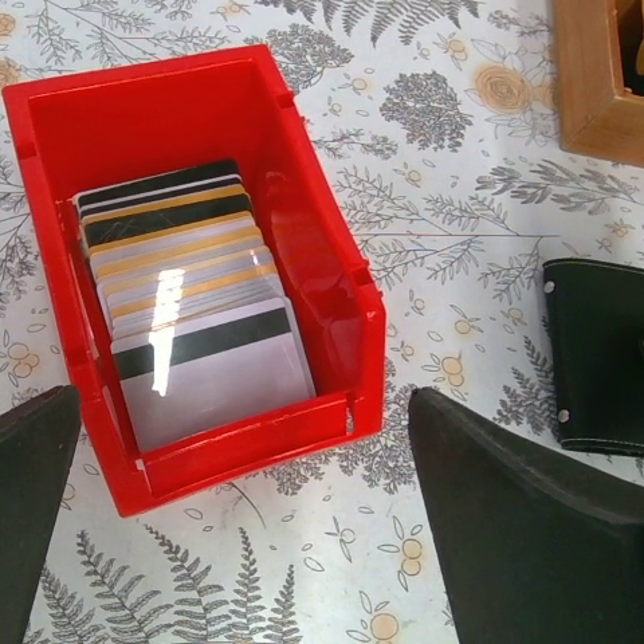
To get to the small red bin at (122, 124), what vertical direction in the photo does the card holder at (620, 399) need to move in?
up

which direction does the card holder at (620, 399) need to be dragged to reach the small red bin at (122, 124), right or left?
left

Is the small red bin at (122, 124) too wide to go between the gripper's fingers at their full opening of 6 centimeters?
yes

